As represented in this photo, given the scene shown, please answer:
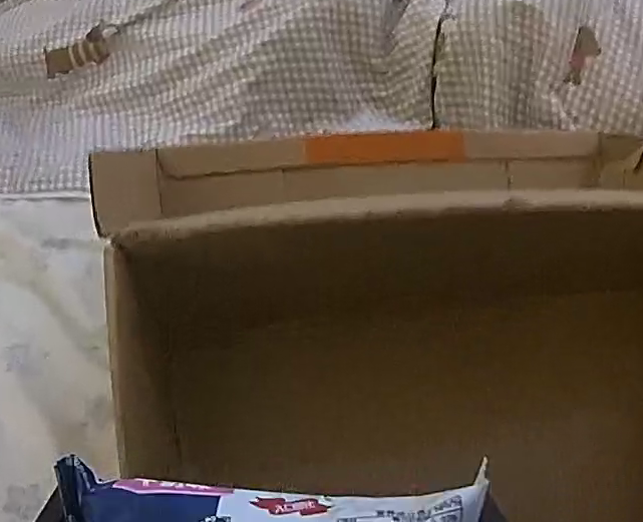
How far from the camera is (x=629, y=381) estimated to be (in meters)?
0.282

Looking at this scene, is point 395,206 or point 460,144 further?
point 460,144

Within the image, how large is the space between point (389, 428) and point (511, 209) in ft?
0.389

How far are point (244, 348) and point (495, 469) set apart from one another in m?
0.125

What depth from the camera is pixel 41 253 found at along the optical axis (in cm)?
39.2

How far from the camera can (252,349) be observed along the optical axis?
0.265m

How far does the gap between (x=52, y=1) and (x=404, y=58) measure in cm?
33.5

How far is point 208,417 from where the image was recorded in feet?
0.832

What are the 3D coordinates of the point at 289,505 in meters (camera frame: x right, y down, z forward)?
(-0.005, 0.041, 0.099)

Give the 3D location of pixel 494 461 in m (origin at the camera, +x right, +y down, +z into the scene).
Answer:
(0.079, 0.088, 0.260)

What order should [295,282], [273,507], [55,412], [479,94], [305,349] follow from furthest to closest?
[479,94], [55,412], [305,349], [295,282], [273,507]

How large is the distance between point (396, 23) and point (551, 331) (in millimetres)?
295

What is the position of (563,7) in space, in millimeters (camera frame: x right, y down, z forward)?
(182, -194, 412)

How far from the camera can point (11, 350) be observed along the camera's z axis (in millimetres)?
334

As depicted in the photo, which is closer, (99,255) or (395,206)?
(395,206)

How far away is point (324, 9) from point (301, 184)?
0.597 feet

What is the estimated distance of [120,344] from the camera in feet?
0.530

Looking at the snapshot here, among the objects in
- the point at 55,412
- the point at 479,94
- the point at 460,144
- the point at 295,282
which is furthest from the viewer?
the point at 479,94

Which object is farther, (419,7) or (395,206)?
(419,7)

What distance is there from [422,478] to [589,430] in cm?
8.8

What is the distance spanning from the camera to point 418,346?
0.898 feet

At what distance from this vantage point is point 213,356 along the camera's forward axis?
26.2cm

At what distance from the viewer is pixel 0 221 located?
41.0 centimetres
